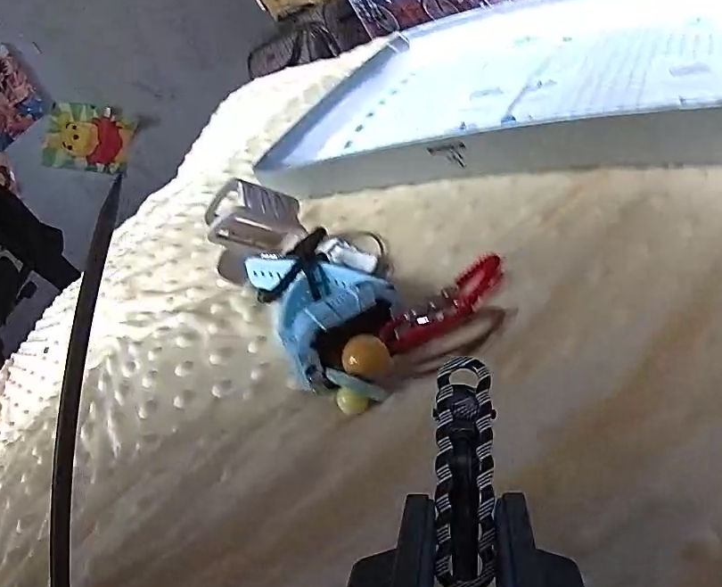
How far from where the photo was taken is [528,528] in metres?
0.095

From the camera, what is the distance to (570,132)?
0.239 metres

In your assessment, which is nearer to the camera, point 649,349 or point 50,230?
point 649,349

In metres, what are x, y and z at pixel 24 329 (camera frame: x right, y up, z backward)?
(-0.982, -0.064, -1.370)

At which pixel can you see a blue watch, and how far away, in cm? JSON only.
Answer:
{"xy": [318, 305], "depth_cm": 22.7}

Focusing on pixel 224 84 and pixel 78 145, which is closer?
pixel 78 145

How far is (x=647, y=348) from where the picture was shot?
0.163 m

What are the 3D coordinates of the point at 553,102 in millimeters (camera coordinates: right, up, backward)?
(116, 125, -320)

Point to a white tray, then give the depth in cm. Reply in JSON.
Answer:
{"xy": [540, 136], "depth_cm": 25.1}

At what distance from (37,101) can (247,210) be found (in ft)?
6.825

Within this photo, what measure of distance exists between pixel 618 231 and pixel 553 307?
0.048m

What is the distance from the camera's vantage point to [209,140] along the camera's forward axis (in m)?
0.751

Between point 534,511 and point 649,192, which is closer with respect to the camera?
point 534,511

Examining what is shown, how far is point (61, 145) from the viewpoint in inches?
75.21

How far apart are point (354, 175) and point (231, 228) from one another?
84 mm

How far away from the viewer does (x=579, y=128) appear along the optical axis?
0.771ft

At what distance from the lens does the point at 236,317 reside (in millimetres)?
310

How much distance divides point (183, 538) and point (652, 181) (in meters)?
0.257

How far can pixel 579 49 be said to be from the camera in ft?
1.198

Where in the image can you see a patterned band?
[465,448]
